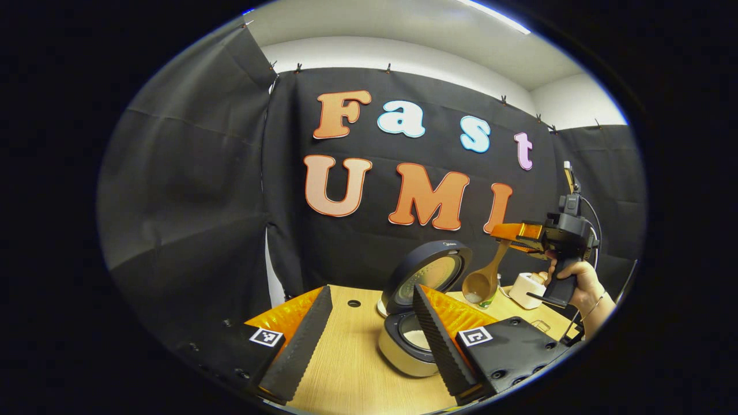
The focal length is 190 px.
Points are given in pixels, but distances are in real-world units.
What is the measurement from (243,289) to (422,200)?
0.982 metres

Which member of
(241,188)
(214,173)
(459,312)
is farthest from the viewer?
(241,188)

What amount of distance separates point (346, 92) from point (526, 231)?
99.0 centimetres

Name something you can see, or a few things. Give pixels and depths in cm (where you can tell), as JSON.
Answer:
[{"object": "wooden spoon", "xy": [483, 279], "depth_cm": 28.2}, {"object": "wooden table", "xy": [346, 369]}, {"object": "rice cooker", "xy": [403, 346], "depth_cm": 30.1}]

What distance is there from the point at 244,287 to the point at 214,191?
0.528m

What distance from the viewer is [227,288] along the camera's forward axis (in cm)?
52.0

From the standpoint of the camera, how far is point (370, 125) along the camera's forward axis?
795mm

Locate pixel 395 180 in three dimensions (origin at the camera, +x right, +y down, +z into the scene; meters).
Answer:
(0.119, -0.148, 0.818)

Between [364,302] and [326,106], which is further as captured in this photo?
[326,106]

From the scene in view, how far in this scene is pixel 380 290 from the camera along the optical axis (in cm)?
93.0

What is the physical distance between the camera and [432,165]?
80.7 centimetres

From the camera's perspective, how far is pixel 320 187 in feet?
2.817

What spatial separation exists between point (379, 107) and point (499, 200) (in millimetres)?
834

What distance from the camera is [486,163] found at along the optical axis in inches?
31.26

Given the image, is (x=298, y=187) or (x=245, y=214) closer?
(x=245, y=214)

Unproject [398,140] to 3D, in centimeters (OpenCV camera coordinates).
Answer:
(13.6, -36.4, 79.9)

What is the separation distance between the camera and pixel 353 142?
2.652 feet

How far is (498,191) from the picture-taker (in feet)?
2.651
